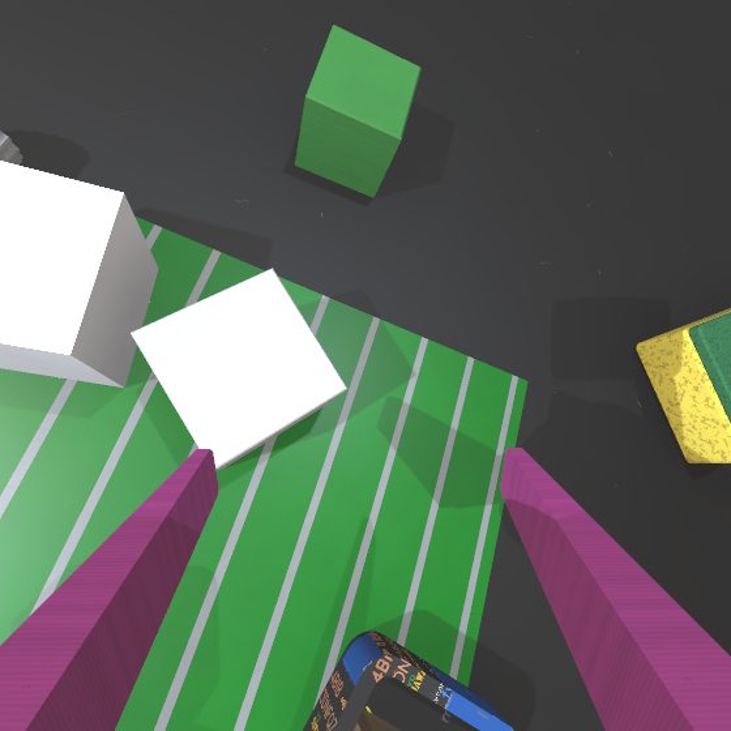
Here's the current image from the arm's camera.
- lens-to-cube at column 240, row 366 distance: 120 millimeters
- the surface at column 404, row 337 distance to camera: 187 millimeters
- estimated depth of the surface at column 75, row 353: 107 millimeters
